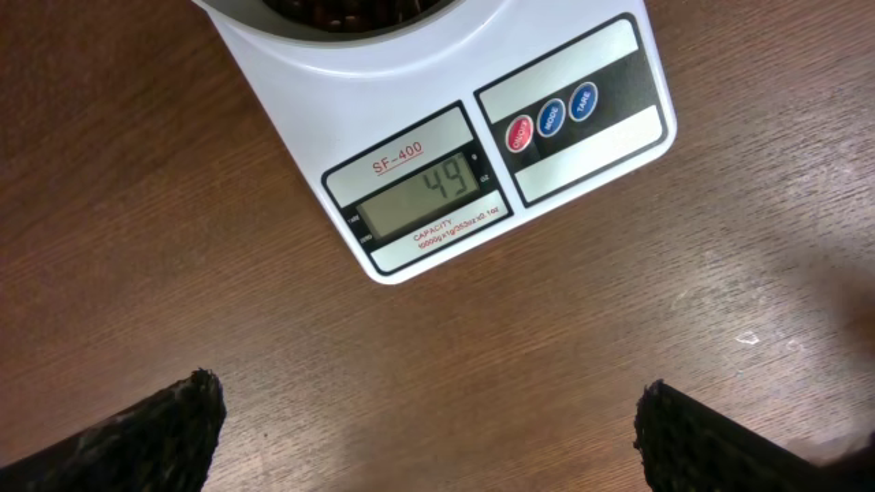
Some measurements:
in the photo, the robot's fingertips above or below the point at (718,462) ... Above.
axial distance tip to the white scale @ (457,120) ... 4.7 in.
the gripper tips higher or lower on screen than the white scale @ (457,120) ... Lower.
